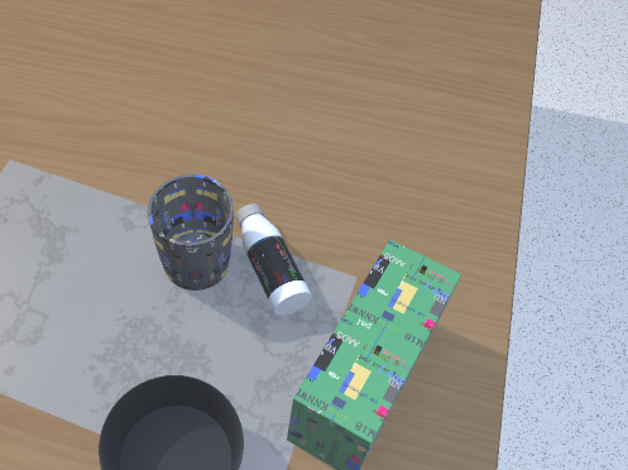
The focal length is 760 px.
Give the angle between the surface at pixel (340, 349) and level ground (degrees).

0

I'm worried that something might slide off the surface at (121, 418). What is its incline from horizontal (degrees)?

78

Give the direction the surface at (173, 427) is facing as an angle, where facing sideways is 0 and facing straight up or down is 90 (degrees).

90

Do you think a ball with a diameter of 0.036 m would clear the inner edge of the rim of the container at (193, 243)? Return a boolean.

true

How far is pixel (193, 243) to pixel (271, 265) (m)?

0.100

